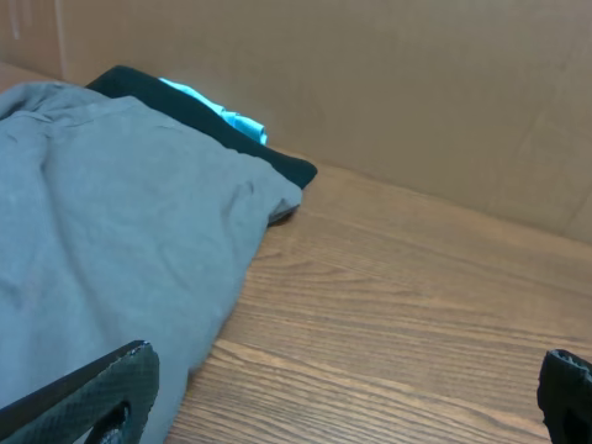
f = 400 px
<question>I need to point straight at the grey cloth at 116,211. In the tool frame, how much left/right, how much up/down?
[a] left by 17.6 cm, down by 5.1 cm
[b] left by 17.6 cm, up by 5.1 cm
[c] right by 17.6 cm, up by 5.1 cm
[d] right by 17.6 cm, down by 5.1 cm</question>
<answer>a</answer>
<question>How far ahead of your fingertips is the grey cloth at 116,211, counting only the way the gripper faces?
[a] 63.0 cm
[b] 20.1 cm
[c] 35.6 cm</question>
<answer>b</answer>
